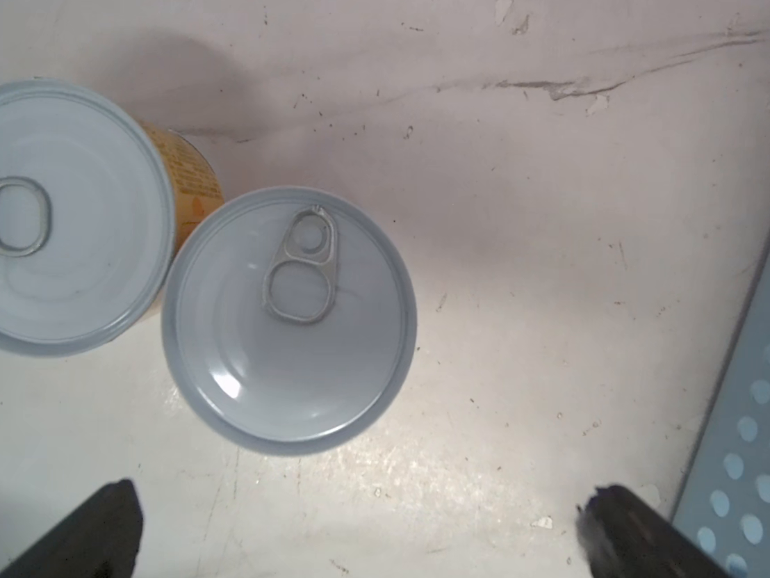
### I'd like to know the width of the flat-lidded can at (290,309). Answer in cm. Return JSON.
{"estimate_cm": 7.4}

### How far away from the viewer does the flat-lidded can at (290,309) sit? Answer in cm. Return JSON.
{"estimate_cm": 13.8}

